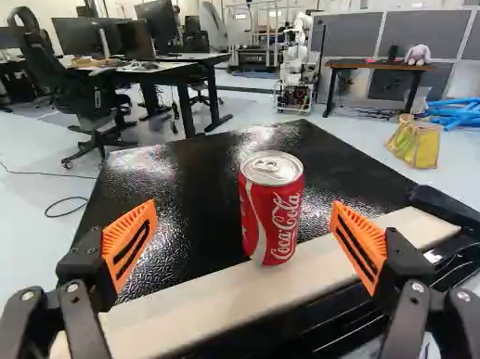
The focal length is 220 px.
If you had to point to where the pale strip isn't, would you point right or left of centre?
right
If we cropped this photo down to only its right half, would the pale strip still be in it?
no
